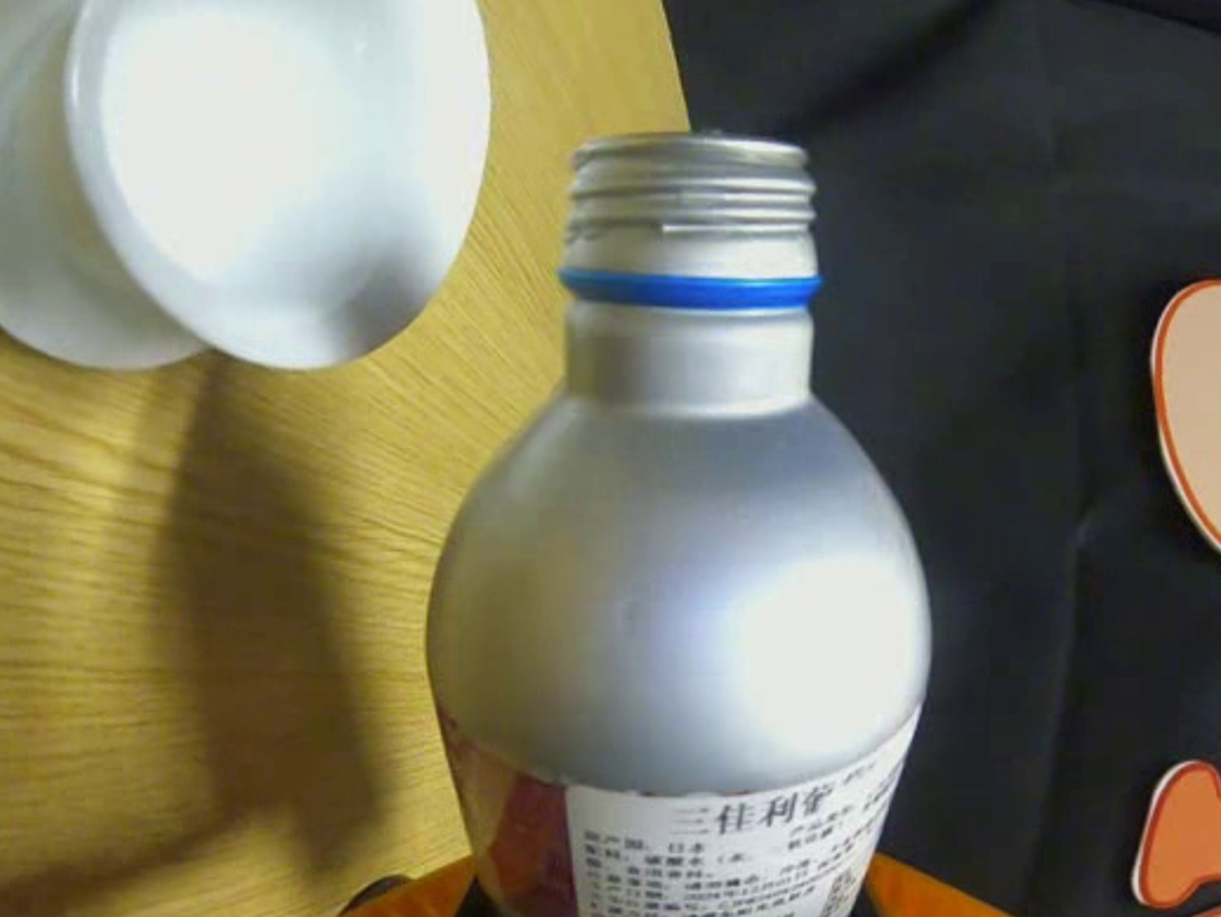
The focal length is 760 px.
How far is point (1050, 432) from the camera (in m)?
0.45
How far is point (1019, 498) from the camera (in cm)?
44.5
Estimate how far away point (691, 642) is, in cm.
7.2
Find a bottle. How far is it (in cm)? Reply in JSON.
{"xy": [677, 585], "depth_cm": 7.2}
